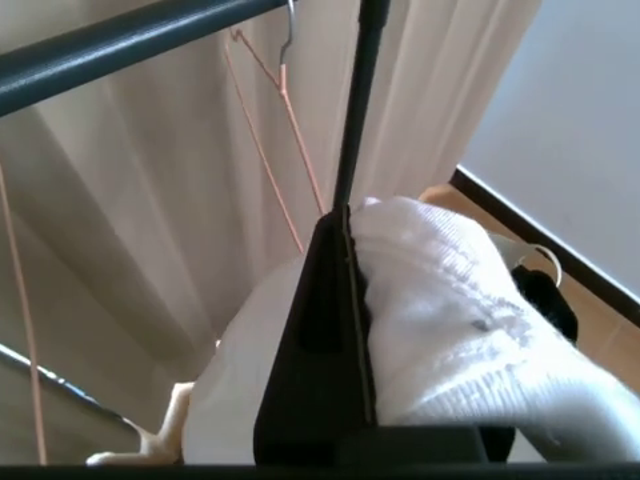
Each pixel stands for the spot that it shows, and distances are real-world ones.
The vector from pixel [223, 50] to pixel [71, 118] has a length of 192 mm.
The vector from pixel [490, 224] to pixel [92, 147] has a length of 1482 mm.
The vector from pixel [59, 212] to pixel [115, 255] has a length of 117 mm.
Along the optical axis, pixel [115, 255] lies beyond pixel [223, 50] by 95 mm.
